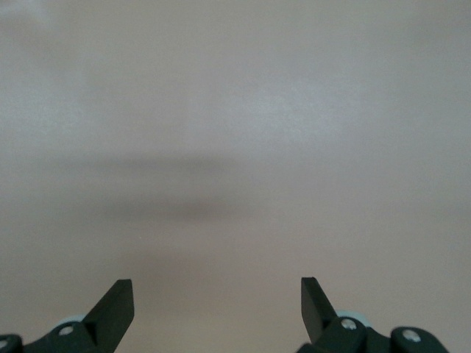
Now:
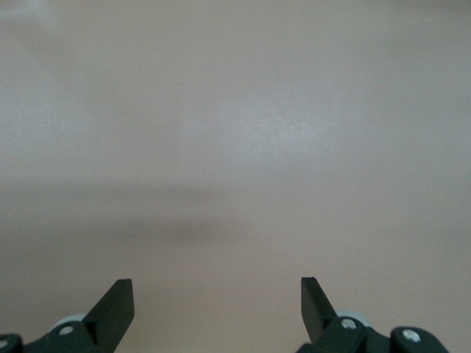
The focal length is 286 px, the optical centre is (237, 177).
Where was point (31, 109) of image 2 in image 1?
[30, 112]
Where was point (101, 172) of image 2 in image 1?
[105, 176]
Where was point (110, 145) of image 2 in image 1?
[113, 148]
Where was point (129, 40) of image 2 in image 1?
[128, 34]
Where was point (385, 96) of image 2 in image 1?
[410, 89]
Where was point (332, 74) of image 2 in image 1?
[350, 66]
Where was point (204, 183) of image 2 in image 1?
[213, 186]
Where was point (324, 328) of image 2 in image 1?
on the gripper
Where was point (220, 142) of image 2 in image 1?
[229, 143]
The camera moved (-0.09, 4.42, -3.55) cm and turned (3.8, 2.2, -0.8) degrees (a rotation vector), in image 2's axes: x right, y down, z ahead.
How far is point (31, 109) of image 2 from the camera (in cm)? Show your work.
Same point in image 1: (30, 112)
Lens distortion: small
With the camera's turn undone = (30, 112) rotated by (-3.8, -2.2, 0.8) degrees = (17, 127)
Disparity in y = 127 - 109 = 18 px
Pixels from centre = 127 - 177 = -50 px
Depth = (focal length * move down - pixels from centre * move ahead) / disparity = (286 * 4.42 - (-50) * (-3.55)) / 18 = (1264.12 - 177.5) / 18 = 1086.62 / 18 = 60.4 cm
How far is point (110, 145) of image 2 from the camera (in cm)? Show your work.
Same point in image 1: (113, 148)
Lens distortion: small
With the camera's turn undone = (113, 148) rotated by (-3.8, -2.2, 0.8) degrees = (101, 165)
Disparity in y = 165 - 145 = 20 px
Pixels from centre = 165 - 177 = -12 px
Depth = (focal length * move down - pixels from centre * move ahead) / disparity = (286 * 4.42 - (-12) * (-3.55)) / 20 = (1264.12 - 42.6) / 20 = 1221.52 / 20 = 61.1 cm
